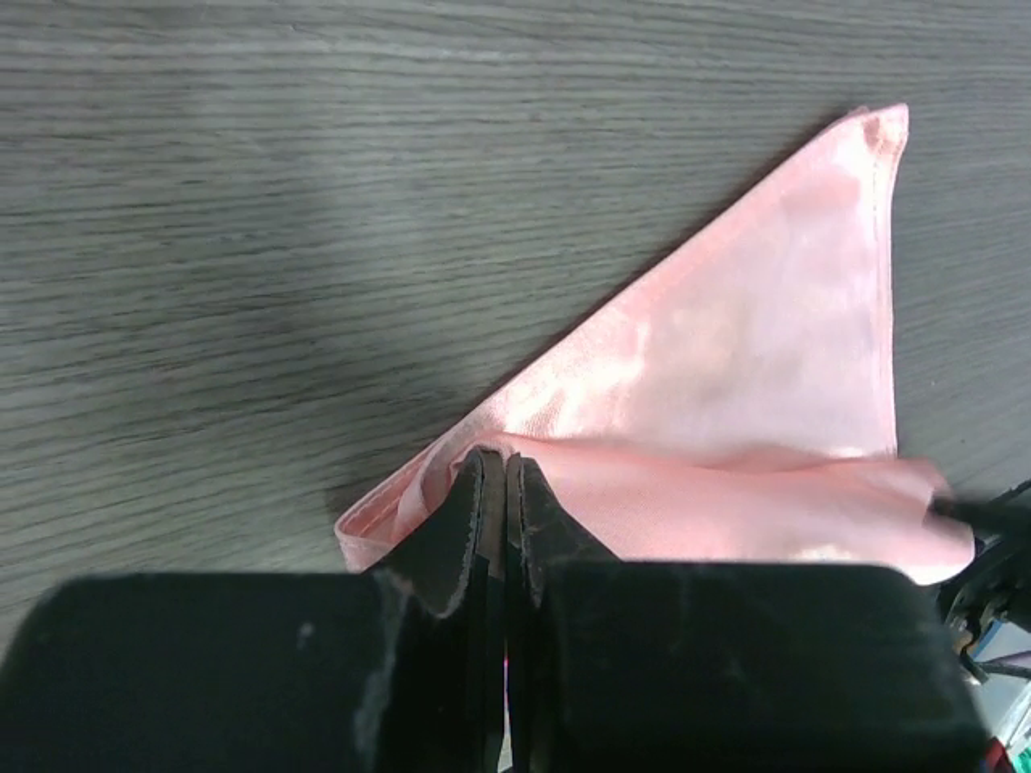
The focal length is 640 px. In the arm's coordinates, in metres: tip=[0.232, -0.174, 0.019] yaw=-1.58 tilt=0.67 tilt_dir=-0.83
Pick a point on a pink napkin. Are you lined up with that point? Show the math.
Pink napkin: pixel (711, 422)
Spot straight below the gripper: (484, 450)
Offset right in the image ≈ 0.078 m
Offset up in the image ≈ -0.013 m (measured parallel to the ground, though from here the point appears above the landing spot)
Image right, in the arm's axes = (cos(yaw), sin(yaw)) = (cos(-1.58), sin(-1.58)) = (-0.009, -1.000)
Image up, in the arm's axes = (-sin(yaw), cos(yaw)) = (1.000, -0.009)
Move = offset right · image right + offset up · image up = 0.078 · (-0.009, -1.000) + (-0.013) · (1.000, -0.009) = (-0.014, -0.078) m
Goal = tip + move = (0.232, -0.174) + (-0.014, -0.078) = (0.218, -0.252) m
Length of the move = √((-0.014)² + (-0.078)²) = 0.079 m
Lined up (within 0.02 m)? 0.079 ≥ 0.02, so no
